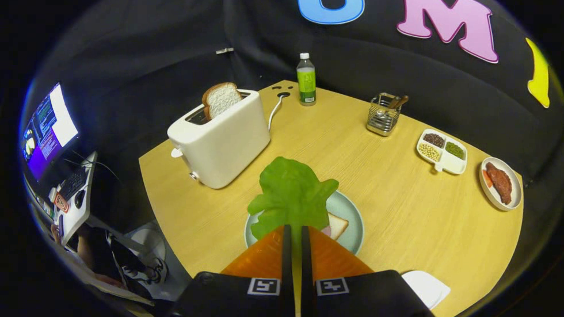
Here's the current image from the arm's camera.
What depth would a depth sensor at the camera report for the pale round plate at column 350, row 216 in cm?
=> 29.9 cm.
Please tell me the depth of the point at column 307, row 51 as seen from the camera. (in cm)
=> 68.3 cm.
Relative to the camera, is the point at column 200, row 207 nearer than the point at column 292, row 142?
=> Yes.
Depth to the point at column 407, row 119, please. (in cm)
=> 50.5 cm.
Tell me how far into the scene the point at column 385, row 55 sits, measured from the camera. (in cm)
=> 47.1 cm.
